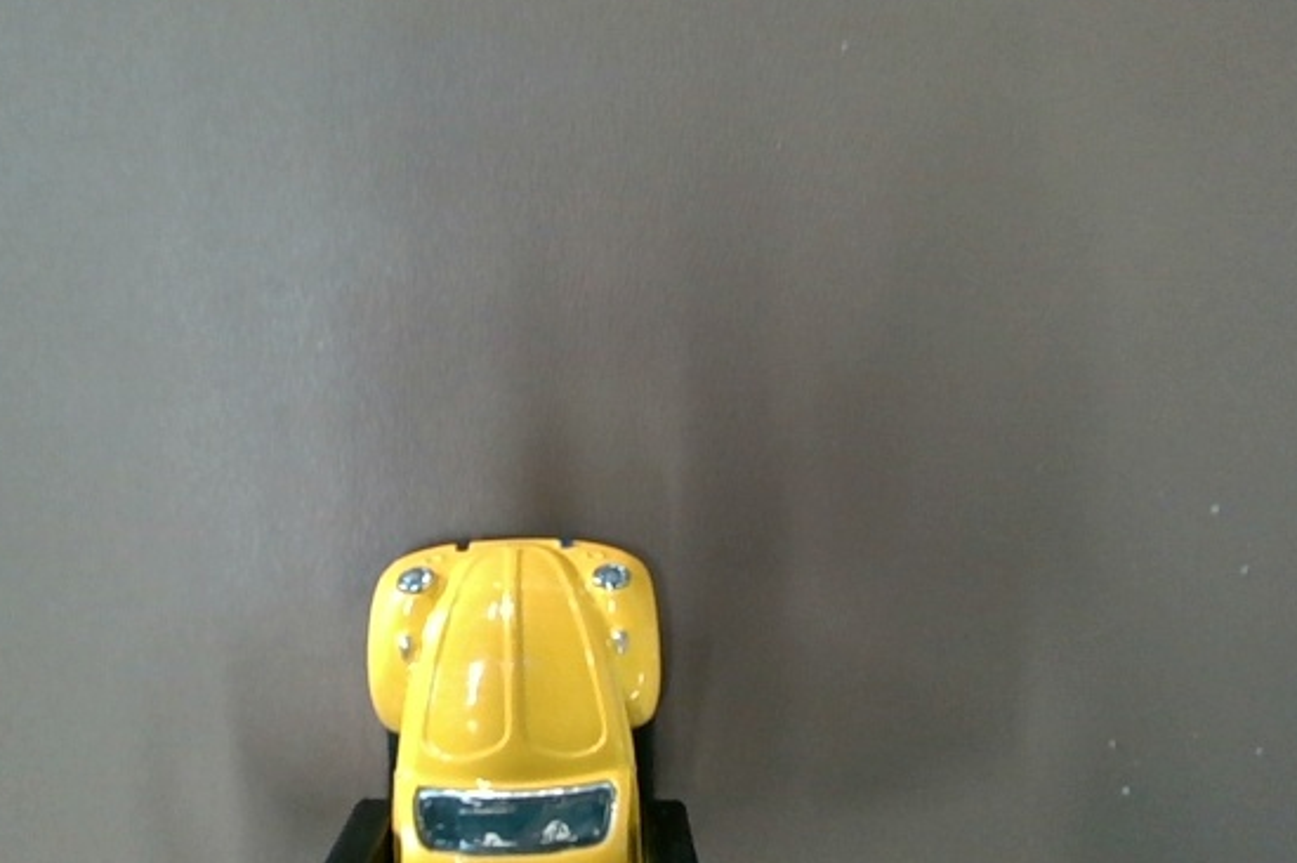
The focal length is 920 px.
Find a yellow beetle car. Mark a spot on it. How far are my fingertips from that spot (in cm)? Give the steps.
Where the fingertips would meet: pixel (518, 848), depth ≈ 16.4 cm
Yellow beetle car: pixel (512, 647), depth ≈ 13.8 cm
Ahead = object depth - fingertip depth = 13.8 - 16.4 = -2.6 cm
Right of the fingertips ≈ 0.1 cm
Down from the fingertips ≈ -4.1 cm
Straight-line distance = sqrt(ahead^2 + right^2 + down^2) = sqrt((-2.6)^2 + 0.1^2 + (-4.1)^2) = 4.9 cm
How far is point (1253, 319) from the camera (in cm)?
16.6
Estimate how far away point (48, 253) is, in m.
0.15
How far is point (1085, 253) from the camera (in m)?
0.16
